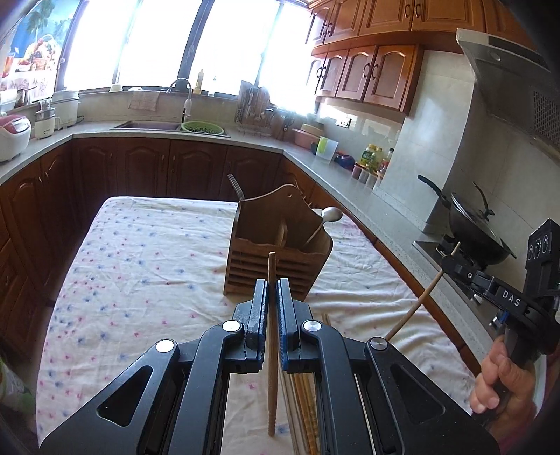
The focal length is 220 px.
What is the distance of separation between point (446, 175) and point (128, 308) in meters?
1.05

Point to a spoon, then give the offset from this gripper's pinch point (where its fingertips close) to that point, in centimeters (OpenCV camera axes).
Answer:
[331, 215], offset (10.0, -5.8, 21.0)

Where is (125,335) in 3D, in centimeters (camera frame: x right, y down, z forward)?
(-19.7, 14.4, 22.1)

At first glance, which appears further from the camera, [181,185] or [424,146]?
[181,185]

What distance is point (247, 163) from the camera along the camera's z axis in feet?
4.34

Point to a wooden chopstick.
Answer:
(271,336)

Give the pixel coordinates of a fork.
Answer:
(235,186)

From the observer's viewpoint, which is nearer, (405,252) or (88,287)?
(88,287)

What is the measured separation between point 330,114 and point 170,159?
4.751ft

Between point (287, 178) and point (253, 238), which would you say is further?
point (287, 178)

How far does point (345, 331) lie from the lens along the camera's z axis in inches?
13.12

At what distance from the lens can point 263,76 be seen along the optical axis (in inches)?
63.57

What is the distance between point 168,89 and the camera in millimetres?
1270

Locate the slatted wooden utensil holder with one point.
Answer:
[263,269]

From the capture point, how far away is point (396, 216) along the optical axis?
801 millimetres

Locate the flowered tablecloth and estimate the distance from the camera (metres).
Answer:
(140, 263), 0.340 metres

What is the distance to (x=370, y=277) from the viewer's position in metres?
0.48

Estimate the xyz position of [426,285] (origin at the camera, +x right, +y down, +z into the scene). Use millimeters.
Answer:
(417, 149, 450)

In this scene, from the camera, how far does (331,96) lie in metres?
1.26

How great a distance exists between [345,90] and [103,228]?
146.2 centimetres

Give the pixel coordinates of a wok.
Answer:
[476, 228]

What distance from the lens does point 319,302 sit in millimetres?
380

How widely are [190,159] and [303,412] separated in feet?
4.27
